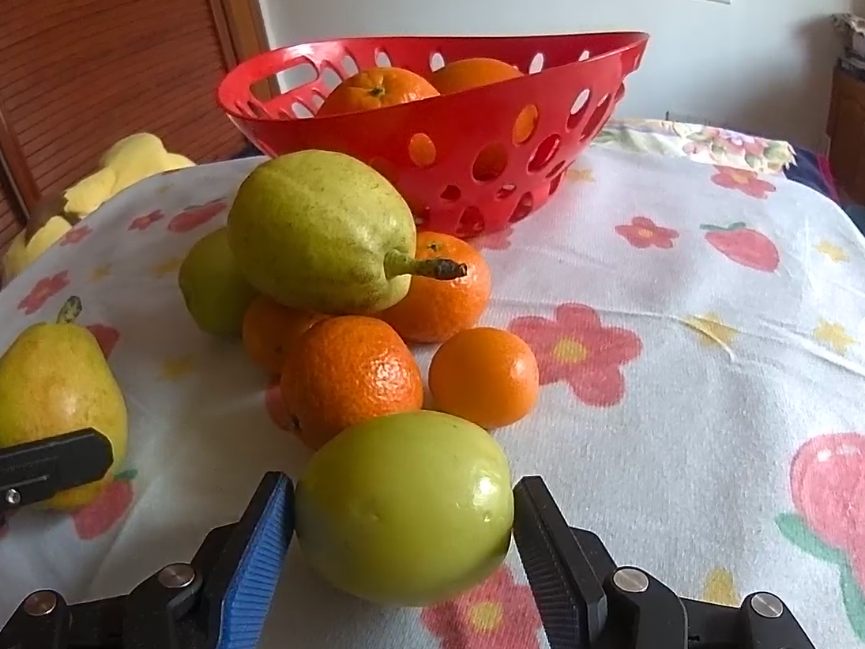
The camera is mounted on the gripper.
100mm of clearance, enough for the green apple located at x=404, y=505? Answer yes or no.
yes
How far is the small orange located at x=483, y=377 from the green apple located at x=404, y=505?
62mm
